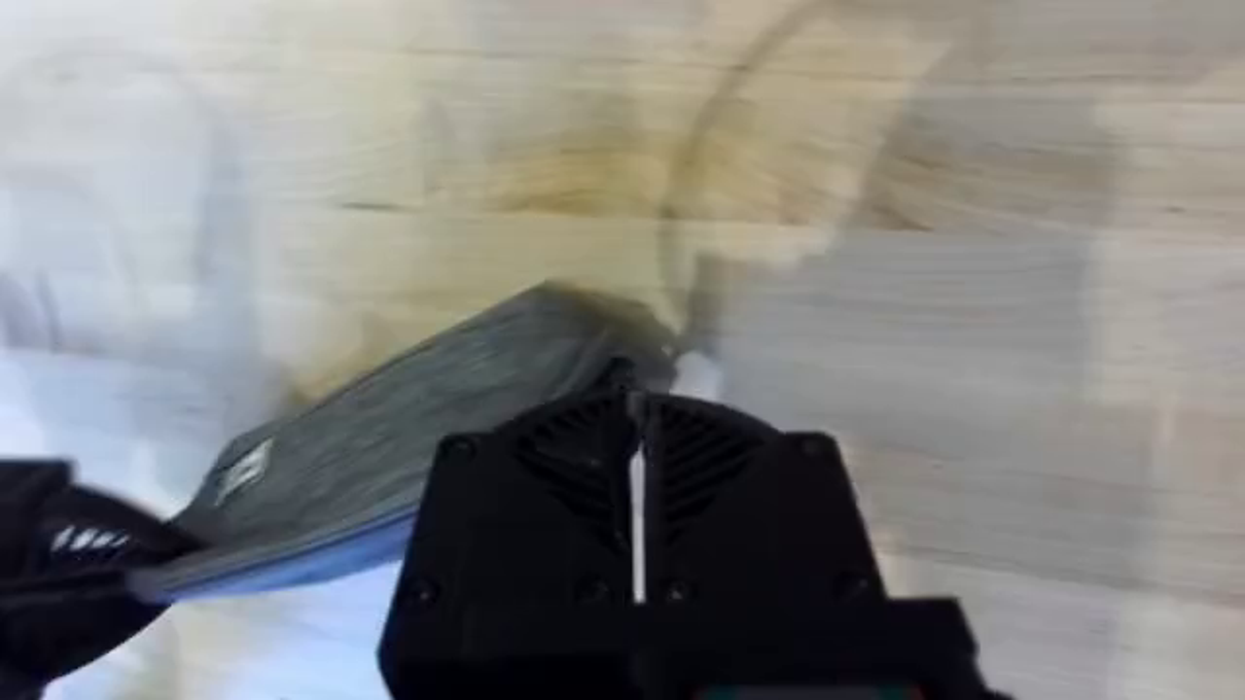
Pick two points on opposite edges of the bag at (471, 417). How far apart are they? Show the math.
Real span ≈ 23.8 cm
Edge pixels: (139, 590), (659, 321)
Span in pixels = √((659 − 139)² + (590 − 321)²) = 585 px
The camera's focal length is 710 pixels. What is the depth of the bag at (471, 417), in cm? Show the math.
Distance = focal length × real span ÷ span in pixels = 710 × 23.8 ÷ 585 = 28.9 cm
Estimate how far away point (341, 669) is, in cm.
41.3
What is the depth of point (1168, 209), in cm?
24.2
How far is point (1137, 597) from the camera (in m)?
0.280
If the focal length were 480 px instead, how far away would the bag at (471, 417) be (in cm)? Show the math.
Distance = focal length × real span ÷ span in pixels = 480 × 23.8 ÷ 585 = 19.5 cm
